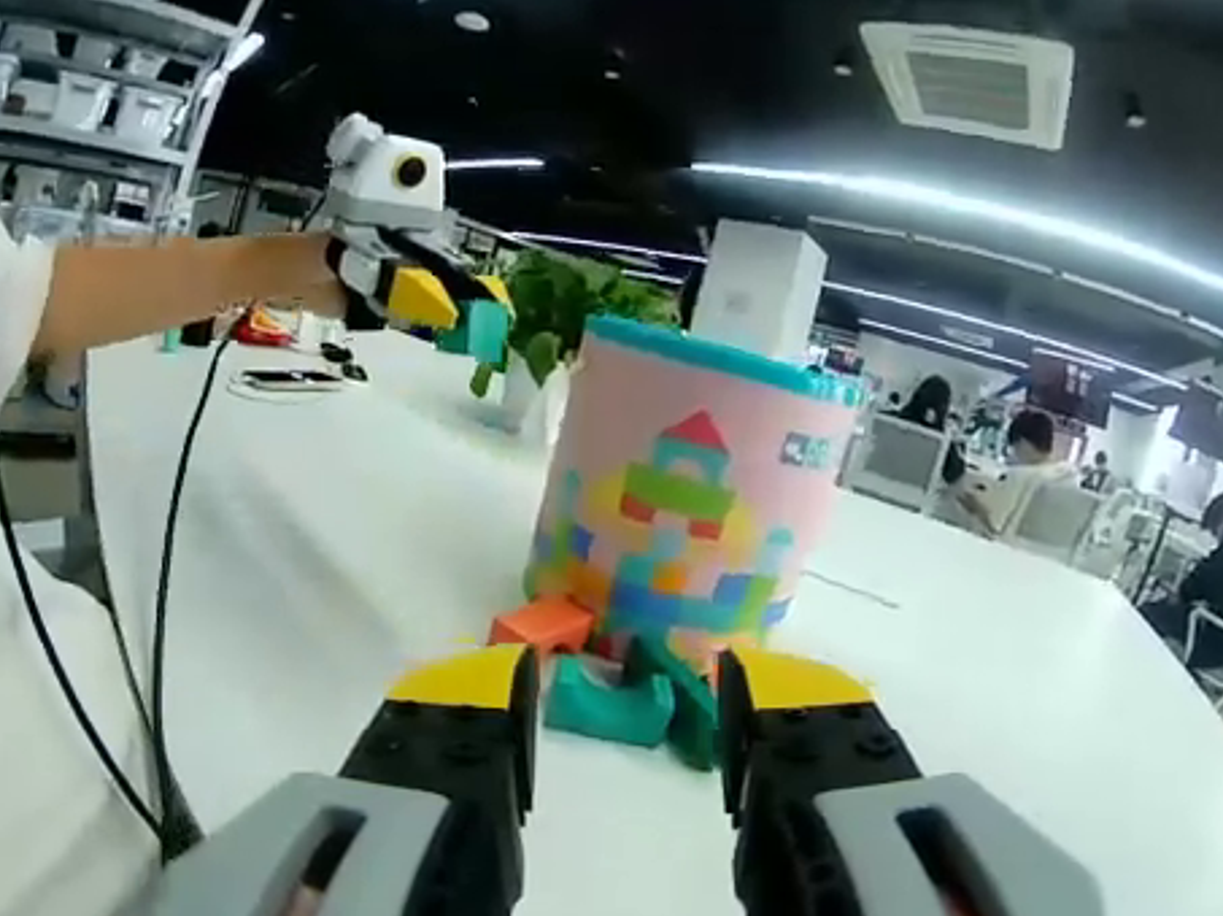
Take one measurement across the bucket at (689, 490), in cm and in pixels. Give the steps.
True size ~ 17.9 cm
Edge pixels: (552, 467), (819, 536)
Size in the image = sqrt((819 - 552)**2 + (536 - 467)**2) = 276 px
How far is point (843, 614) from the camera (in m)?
0.47
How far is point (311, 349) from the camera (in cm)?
109.2
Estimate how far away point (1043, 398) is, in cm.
258.7
